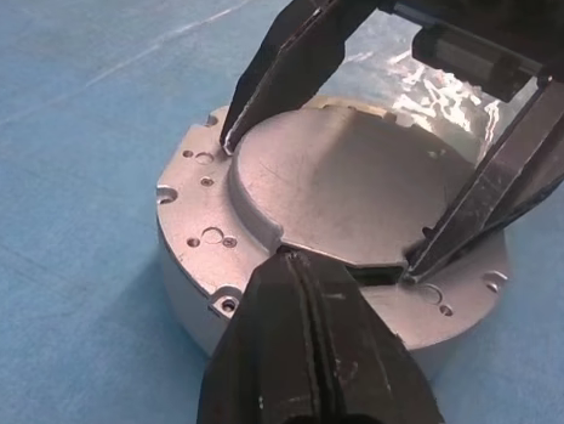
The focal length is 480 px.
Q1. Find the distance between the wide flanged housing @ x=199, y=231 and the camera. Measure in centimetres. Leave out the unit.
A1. 11.3

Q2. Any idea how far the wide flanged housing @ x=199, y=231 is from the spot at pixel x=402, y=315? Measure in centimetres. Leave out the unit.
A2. 5.0

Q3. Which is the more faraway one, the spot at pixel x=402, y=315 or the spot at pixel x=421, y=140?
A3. spot at pixel x=421, y=140

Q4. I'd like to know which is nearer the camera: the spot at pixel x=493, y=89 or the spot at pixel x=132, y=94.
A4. spot at pixel x=493, y=89

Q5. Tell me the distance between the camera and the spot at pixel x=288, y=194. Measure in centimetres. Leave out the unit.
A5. 11.5

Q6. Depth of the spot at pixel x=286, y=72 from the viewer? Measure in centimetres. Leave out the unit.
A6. 13.1

